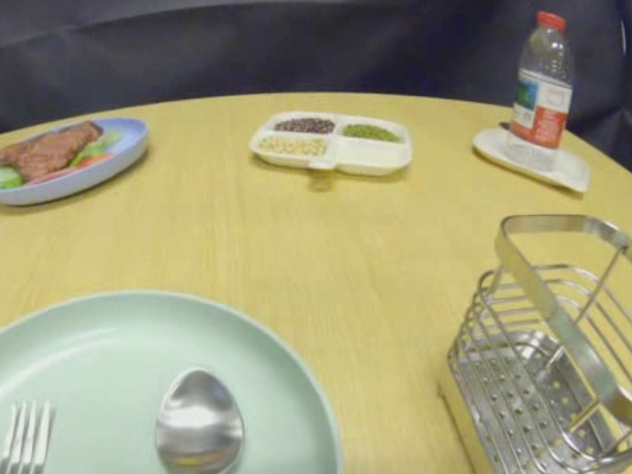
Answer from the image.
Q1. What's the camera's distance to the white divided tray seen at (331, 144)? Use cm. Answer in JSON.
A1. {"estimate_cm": 45.2}

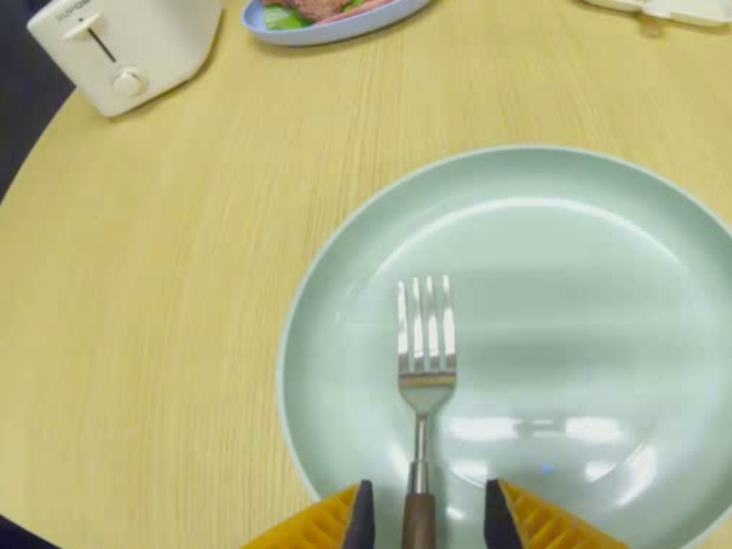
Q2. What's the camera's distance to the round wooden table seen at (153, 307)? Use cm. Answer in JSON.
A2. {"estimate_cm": 25.3}

